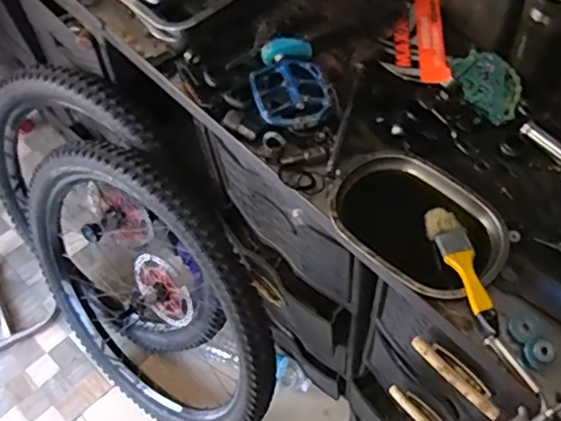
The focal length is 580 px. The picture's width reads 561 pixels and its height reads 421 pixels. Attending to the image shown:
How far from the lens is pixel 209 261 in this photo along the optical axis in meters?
0.98

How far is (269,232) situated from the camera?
0.98m

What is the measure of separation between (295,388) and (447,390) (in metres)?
0.66

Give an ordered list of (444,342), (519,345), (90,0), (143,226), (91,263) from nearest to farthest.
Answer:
(519,345) < (444,342) < (90,0) < (143,226) < (91,263)

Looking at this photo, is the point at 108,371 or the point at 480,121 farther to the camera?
the point at 108,371

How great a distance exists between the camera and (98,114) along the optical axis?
44.93 inches

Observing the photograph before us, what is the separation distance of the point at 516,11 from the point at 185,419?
3.384 feet

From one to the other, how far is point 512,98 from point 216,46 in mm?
414

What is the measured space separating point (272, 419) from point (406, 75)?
0.92 m

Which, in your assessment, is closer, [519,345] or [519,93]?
[519,345]

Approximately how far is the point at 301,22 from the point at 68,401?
113.1cm

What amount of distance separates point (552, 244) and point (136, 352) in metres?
1.07

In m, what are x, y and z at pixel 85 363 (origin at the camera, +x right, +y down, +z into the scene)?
(-0.487, 0.392, 1.496)

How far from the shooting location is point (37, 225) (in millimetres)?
1327

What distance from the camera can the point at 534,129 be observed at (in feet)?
2.43

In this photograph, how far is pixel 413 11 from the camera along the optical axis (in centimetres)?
87.0

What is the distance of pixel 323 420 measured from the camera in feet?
4.43

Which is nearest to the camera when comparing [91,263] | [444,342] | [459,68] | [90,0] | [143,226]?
[444,342]

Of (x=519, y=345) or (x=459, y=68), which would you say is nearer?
(x=519, y=345)

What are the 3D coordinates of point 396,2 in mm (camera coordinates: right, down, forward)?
(162, -283, 823)

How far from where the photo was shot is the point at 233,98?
2.603 ft

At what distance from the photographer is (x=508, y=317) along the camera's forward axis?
626 mm

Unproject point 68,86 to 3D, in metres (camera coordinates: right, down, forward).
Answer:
(-0.387, -0.224, 1.159)
